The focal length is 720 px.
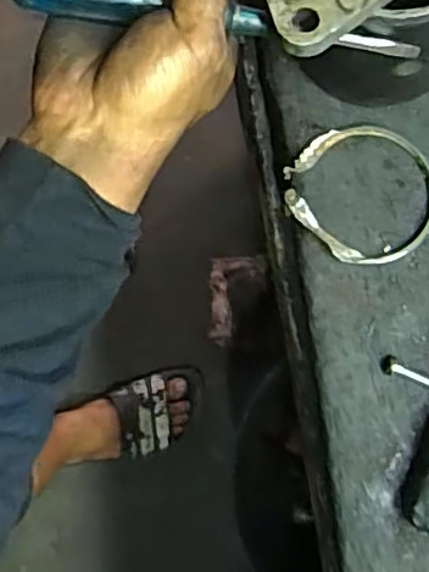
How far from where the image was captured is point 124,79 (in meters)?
0.32

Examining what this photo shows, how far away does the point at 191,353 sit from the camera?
118.8 cm

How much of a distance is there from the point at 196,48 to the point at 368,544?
0.28 meters

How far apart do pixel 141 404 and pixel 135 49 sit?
88.1 cm

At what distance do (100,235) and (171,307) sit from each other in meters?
0.88

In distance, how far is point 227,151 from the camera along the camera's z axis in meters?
1.21

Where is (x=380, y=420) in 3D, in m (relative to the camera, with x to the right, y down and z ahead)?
(0.095, 0.075, 0.414)

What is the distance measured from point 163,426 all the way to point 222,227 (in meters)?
0.32

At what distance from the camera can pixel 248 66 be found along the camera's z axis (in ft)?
1.57

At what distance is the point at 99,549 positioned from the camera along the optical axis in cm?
114.9

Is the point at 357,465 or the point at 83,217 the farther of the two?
the point at 357,465

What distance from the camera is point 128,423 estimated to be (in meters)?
1.13

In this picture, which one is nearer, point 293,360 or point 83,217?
point 83,217

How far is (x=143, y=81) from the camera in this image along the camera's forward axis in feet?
1.04

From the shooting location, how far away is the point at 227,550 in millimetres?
1121

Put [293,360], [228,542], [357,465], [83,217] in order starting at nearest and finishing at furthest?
1. [83,217]
2. [357,465]
3. [293,360]
4. [228,542]

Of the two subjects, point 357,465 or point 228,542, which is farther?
point 228,542

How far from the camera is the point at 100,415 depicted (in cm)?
112.8

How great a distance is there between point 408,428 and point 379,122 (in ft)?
0.60

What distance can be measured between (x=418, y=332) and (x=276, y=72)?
187 millimetres

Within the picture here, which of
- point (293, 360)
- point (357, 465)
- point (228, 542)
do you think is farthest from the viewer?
point (228, 542)

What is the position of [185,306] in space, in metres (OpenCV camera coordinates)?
(-0.043, 0.030, 1.208)

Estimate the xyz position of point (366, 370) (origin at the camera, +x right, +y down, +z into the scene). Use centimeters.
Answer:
(8.8, 4.8, 41.9)
